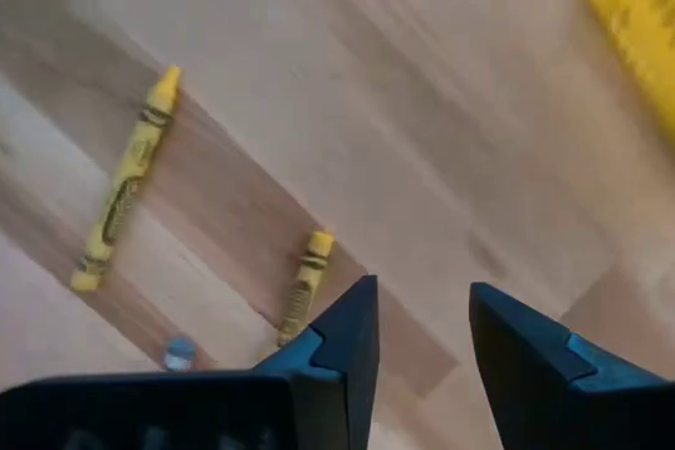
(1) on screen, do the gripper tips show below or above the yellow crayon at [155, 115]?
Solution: Below
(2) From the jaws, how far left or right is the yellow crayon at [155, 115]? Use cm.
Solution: Left 10.2 cm
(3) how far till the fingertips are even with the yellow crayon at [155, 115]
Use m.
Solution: About 0.063 m
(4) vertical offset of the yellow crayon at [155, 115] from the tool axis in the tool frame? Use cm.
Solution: Up 4.1 cm
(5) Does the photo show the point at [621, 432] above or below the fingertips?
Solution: Below
